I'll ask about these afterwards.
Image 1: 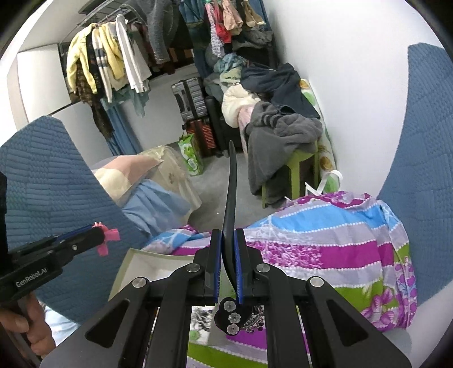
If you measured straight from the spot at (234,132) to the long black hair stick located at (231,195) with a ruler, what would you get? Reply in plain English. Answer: The distance of the spot at (234,132) from the long black hair stick located at (231,195) is about 1465 mm.
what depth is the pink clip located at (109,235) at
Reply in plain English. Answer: The depth at the pink clip located at (109,235) is 150 mm.
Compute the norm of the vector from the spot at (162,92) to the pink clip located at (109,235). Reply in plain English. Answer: The estimated distance from the pink clip located at (109,235) to the spot at (162,92) is 2217 mm.
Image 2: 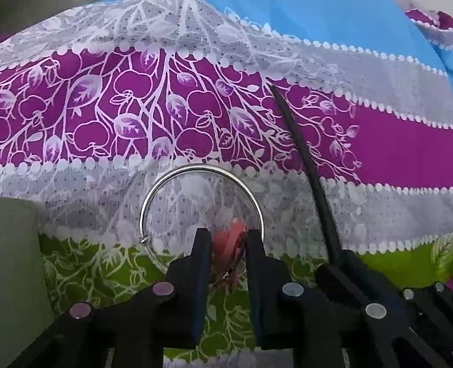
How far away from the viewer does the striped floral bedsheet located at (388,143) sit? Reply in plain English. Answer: The striped floral bedsheet located at (388,143) sits 189 mm from the camera.
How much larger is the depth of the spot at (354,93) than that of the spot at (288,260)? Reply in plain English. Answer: Taking the spot at (288,260) as the reference, the spot at (354,93) is farther away by 26 mm.
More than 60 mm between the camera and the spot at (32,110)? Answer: Yes
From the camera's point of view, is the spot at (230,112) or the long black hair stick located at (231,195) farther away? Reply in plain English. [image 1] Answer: Out of the long black hair stick located at (231,195) and the spot at (230,112), the one further from the camera is the spot at (230,112).
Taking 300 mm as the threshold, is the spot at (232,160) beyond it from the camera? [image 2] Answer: No
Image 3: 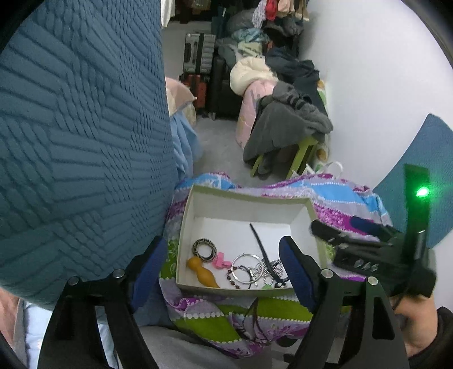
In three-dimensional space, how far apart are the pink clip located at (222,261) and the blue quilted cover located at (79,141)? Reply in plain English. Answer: Between the pink clip located at (222,261) and the blue quilted cover located at (79,141), the distance is 311 mm.
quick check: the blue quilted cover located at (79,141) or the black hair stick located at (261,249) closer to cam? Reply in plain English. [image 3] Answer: Of the blue quilted cover located at (79,141) and the black hair stick located at (261,249), the camera is closer to the blue quilted cover.
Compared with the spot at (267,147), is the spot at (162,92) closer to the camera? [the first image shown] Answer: No
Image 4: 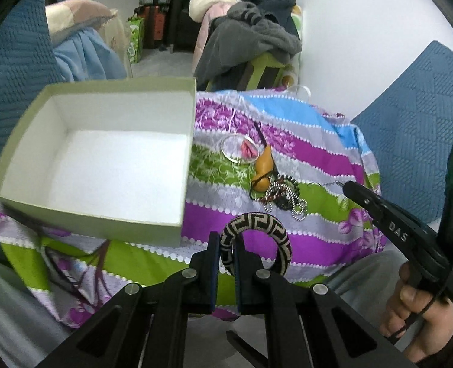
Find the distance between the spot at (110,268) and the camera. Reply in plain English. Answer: Looking through the camera, the spot at (110,268) is about 175 mm away.
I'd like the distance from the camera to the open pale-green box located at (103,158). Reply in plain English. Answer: The camera is separated from the open pale-green box located at (103,158) by 239 mm.
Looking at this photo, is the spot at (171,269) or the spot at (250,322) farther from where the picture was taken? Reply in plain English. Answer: Of the spot at (171,269) and the spot at (250,322), the one sitting further away is the spot at (250,322).
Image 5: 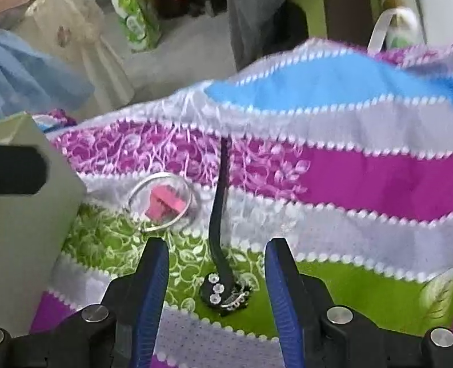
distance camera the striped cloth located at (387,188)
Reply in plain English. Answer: The distance between the camera and the striped cloth located at (387,188) comes out to 266 mm.
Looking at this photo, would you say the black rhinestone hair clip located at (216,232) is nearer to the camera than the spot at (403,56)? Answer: Yes
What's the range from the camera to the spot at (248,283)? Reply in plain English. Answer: The camera sees the spot at (248,283) at a depth of 247 mm.
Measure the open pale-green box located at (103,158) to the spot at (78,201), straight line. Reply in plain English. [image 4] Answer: Between the open pale-green box located at (103,158) and the spot at (78,201), the distance is 77 mm.
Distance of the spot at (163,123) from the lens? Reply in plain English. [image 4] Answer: From the lens, the spot at (163,123) is about 260 mm away.
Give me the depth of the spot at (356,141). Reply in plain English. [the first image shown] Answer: In camera coordinates, the spot at (356,141) has a depth of 529 mm.
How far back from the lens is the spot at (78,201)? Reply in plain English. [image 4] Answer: Seen from the camera, the spot at (78,201) lies at a depth of 199 mm.
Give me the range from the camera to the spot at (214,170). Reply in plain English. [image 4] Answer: Along the camera's viewing axis, the spot at (214,170) is 274 mm out.
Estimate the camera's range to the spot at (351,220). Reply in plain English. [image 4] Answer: Along the camera's viewing axis, the spot at (351,220) is 302 mm out.
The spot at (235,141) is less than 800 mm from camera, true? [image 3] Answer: No
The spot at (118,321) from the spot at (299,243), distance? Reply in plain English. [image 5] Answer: The estimated distance from the spot at (299,243) to the spot at (118,321) is 198 mm.
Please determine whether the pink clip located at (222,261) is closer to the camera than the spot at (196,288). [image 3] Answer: No
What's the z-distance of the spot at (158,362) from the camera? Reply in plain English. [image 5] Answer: The camera sees the spot at (158,362) at a depth of 217 mm.
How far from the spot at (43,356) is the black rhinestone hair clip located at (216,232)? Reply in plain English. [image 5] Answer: The distance of the black rhinestone hair clip located at (216,232) from the spot at (43,356) is about 200 mm.
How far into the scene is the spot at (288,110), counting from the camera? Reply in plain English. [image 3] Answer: The image puts the spot at (288,110) at a depth of 751 mm.
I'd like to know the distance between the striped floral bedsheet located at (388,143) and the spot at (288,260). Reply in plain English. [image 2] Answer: The distance of the striped floral bedsheet located at (388,143) from the spot at (288,260) is about 124 mm.
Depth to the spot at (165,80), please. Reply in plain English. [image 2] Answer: In camera coordinates, the spot at (165,80) has a depth of 139 mm.
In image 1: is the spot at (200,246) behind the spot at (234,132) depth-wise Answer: No
